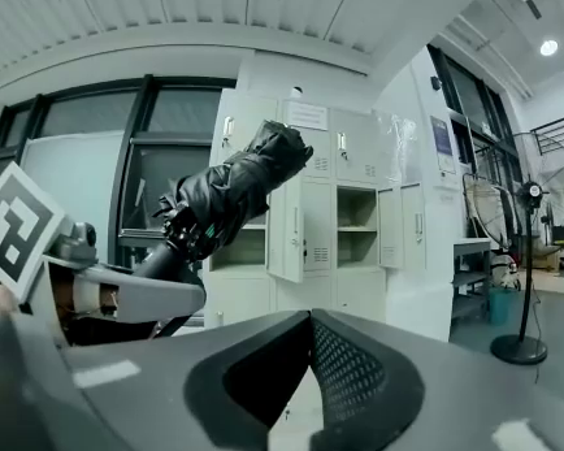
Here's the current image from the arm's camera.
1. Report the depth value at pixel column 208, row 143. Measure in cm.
Roughly 143.4 cm from the viewpoint.
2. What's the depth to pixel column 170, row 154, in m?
Approximately 1.401 m.
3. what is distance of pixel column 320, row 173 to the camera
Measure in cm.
About 91.3 cm.
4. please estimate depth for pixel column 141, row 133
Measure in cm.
Looks like 135.5 cm.
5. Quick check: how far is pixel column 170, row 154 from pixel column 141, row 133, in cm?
~34.2 cm
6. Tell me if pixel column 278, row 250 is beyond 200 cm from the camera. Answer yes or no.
no
